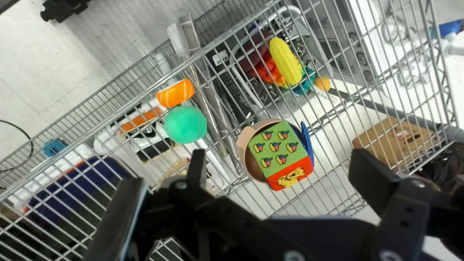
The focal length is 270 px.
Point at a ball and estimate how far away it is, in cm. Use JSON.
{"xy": [185, 124], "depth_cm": 40.4}
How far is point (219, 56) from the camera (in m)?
0.934
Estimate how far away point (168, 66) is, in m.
0.996
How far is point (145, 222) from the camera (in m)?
0.094
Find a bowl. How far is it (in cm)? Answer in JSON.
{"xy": [247, 138], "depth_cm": 45.2}
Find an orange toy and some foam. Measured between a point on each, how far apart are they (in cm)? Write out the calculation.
Orange toy: at (176, 92), depth ≈ 41.5 cm
Foam: at (280, 152), depth ≈ 42.9 cm
Difference in the image plane ≈ 18.9 cm
Depth difference = 42.9 − 41.5 = 1.4 cm
Straight-line distance = √(difference in the image plane² + depth difference²) = √(18.9² + 1.4²) = 19.0 cm
